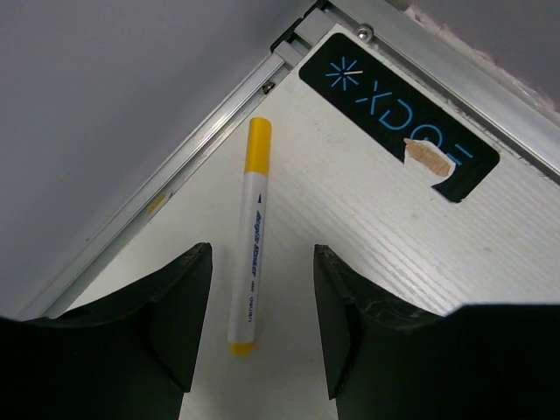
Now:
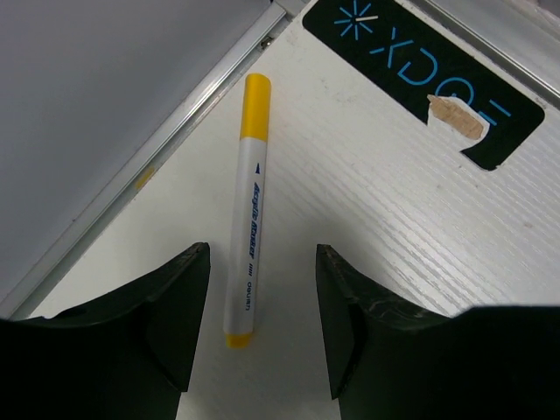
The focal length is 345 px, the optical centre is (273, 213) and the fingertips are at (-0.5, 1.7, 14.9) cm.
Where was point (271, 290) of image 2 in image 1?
[271, 304]
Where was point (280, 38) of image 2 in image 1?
[280, 85]
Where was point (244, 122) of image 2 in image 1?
[248, 158]
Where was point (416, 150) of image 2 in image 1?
[395, 185]
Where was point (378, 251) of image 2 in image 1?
[363, 270]
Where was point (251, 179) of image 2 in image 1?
[254, 208]
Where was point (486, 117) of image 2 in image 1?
[452, 158]
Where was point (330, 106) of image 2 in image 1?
[322, 145]
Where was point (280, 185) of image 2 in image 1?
[279, 213]
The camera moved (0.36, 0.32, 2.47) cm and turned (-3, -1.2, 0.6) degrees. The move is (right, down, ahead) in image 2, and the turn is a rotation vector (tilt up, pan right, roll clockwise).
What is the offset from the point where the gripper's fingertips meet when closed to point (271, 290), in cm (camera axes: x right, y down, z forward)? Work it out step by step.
In image 1: (271, 304)
Lens distortion: small
Corrected for the turn = (271, 304) rotated by (3, 1.2, -0.6) degrees = (279, 285)
Disparity in x = 279 - 271 = 8 px, too small to triangulate
Depth by eye ~ 15.6 cm
Right of the camera = (x - centre x) * depth / focal length = (271 - 273) * 15.6 / 345 = -0.1 cm
Down from the camera = (y - centre y) * depth / focal length = (290 - 213) * 15.6 / 345 = 3.5 cm
From the fingertips = (right, down, depth) - fingertips = (-0.1, 3.5, 15.6) - (-0.5, 1.7, 14.9) = (0.4, 1.8, 0.7) cm
Between the fingers? maybe
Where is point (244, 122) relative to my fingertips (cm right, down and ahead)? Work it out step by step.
In image 1: (248, 158)
Lens distortion: small
Corrected for the turn = (248, 158) rotated by (3, 1.2, -0.6) degrees = (254, 140)
Disparity in y = 140 - 122 = 18 px
Pixels from centre = 140 - 213 = -73 px
Depth = (focal length * move down - pixels from centre * move ahead) / disparity = (345 * 0.32 - (-73) * 2.47) / 18 = (110.4 - (-180.31)) / 18 = 290.71 / 18 = 16.2 cm
Right of the camera = (x - centre x) * depth / focal length = (244 - 273) * 16.2 / 345 = -1.4 cm
Down from the camera = (y - centre y) * depth / focal length = (122 - 213) * 16.2 / 345 = -4.3 cm
From the fingertips = (right, down, depth) - fingertips = (-1.4, -4.3, 16.2) - (-0.5, 1.7, 14.9) = (-0.9, -6.0, 1.3) cm
Between the fingers? no
